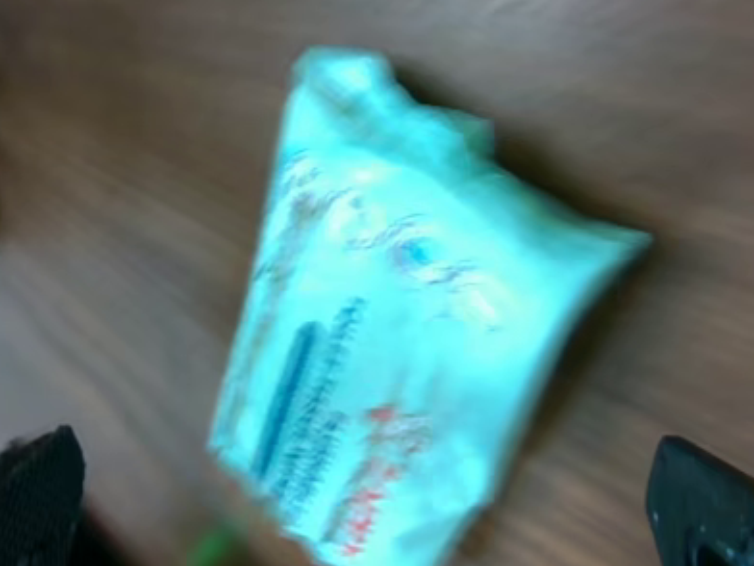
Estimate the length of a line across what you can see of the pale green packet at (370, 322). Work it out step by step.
Physical span ≈ 6.9 cm
Opposite edges: (258, 254), (527, 418)
Span in pixels = √((527 − 258)² + (418 − 254)²) = 315 px
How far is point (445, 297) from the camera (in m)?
0.121
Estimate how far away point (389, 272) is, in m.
0.127
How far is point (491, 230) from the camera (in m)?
0.113
